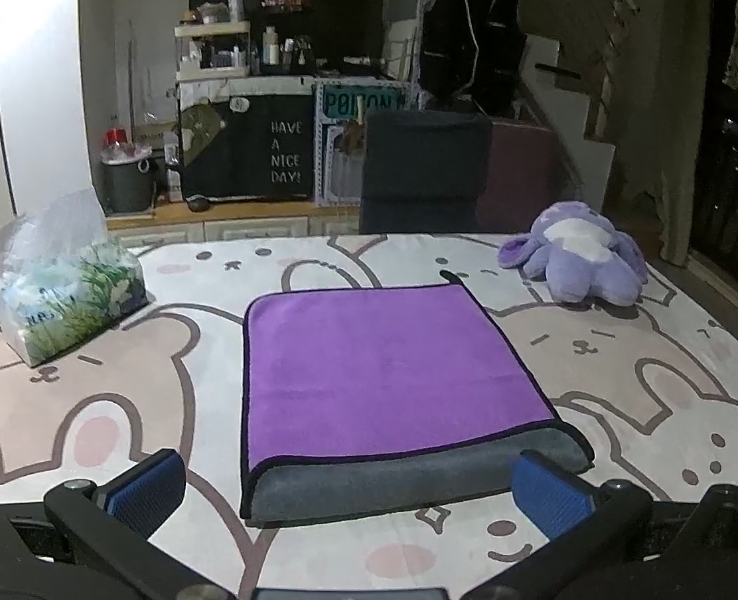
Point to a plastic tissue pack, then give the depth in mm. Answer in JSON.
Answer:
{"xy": [72, 286], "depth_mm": 464}

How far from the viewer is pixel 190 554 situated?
298 millimetres

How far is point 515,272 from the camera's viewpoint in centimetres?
71.1

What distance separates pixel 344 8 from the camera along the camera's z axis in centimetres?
215.3

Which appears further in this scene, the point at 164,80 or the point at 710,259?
the point at 710,259

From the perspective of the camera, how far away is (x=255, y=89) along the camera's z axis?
1.984 meters

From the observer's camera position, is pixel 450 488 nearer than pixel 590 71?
Yes

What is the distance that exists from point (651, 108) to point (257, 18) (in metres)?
2.441

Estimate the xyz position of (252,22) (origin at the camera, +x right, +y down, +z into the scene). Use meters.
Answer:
(-0.496, -1.236, 1.908)

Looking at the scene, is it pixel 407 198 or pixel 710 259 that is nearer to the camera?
pixel 407 198

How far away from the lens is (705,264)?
2572 mm

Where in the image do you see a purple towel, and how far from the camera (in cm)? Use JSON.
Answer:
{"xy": [383, 372], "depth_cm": 48.5}

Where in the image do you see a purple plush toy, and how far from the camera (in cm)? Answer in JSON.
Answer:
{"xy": [582, 252], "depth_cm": 64.3}

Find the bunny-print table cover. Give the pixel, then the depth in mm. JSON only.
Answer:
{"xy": [117, 405], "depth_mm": 417}

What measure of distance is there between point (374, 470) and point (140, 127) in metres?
2.431

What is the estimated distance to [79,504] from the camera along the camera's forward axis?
7.9 cm

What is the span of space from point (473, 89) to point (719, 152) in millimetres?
1742

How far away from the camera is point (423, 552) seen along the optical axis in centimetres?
31.8

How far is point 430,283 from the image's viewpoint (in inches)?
26.01

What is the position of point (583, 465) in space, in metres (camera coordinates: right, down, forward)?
(0.188, 0.140, 0.386)

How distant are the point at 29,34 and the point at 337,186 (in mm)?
1584
